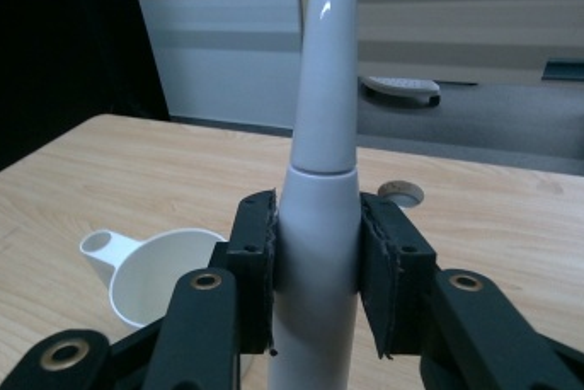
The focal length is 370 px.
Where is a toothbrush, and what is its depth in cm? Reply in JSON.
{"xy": [315, 218], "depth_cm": 8.6}
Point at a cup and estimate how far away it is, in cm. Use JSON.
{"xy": [154, 276], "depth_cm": 25.1}
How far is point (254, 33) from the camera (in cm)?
142.6
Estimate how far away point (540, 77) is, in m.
1.184
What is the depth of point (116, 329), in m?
0.307
